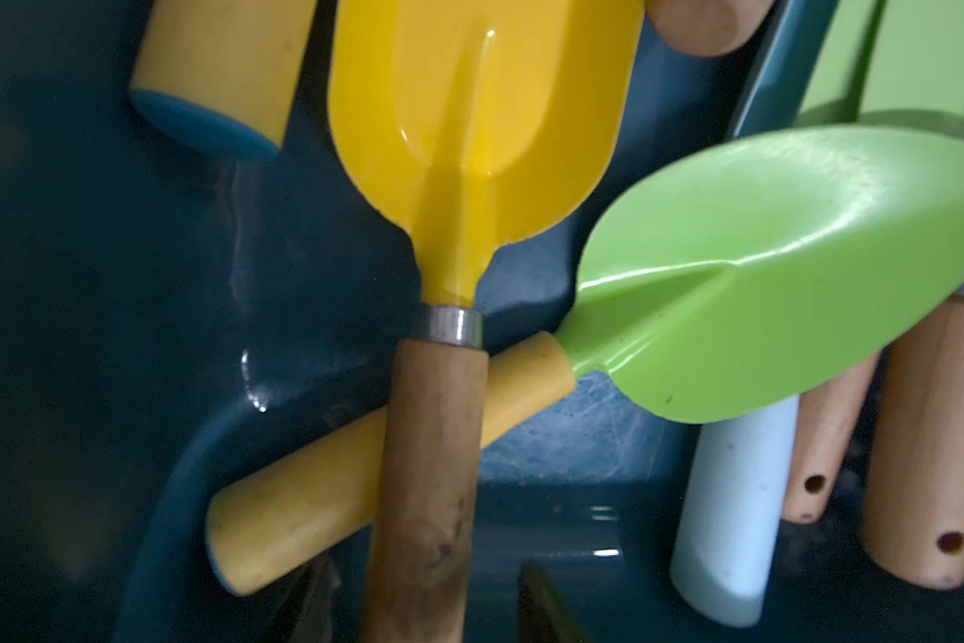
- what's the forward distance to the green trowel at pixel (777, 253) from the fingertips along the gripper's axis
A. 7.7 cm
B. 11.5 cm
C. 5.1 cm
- C
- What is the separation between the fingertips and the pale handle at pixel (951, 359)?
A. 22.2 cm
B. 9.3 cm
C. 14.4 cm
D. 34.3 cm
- C
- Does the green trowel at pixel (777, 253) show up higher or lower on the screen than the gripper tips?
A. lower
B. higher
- B
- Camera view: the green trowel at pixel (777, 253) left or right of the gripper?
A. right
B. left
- A
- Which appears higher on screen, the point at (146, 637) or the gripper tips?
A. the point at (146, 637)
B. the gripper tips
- B
